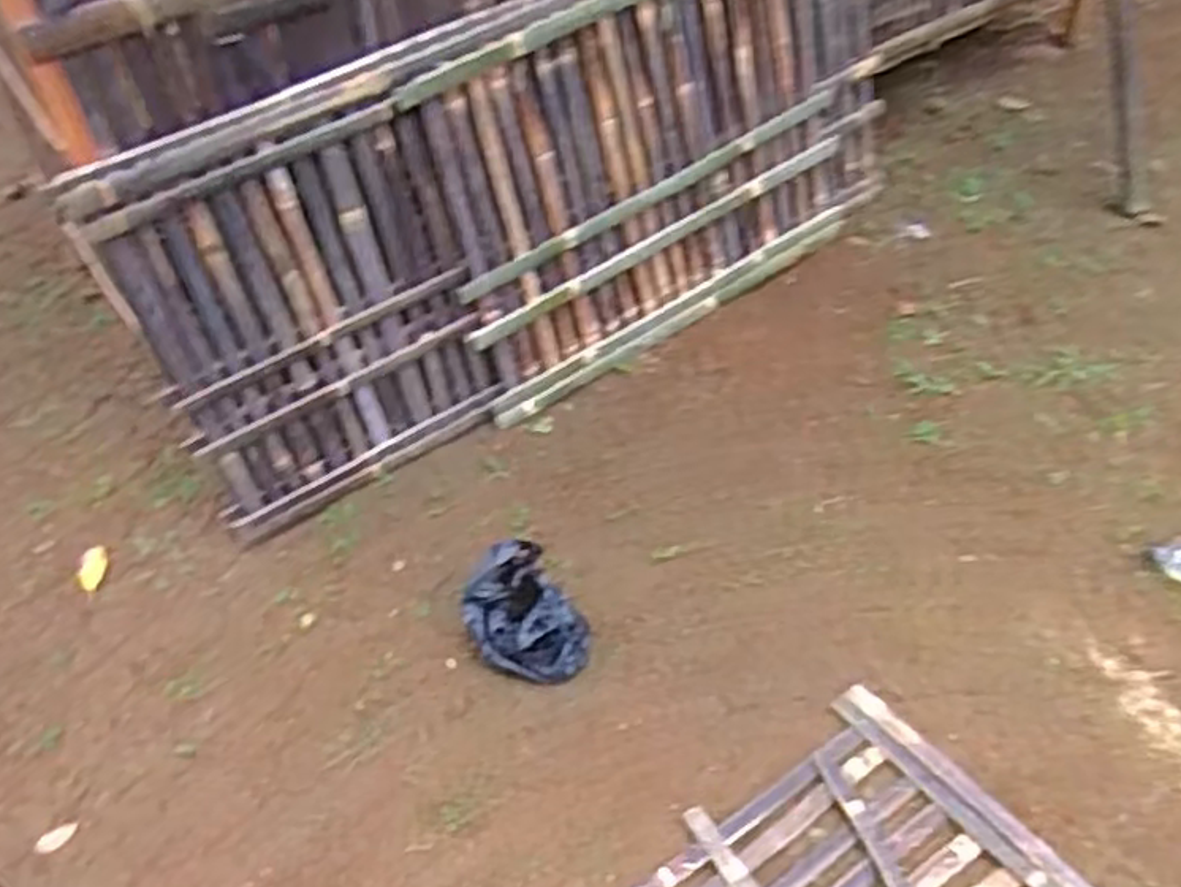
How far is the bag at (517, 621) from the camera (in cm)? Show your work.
Endpoints: (525, 539), (526, 683)
Real size ≈ 21.6 cm
Size in the image = √((526 - 525)² + (683 - 539)²) = 144 px
Focal length ≈ 1010 px
Depth = focal length × real size / size in the image = 1010 × 21.6 / 144 = 151.5 cm
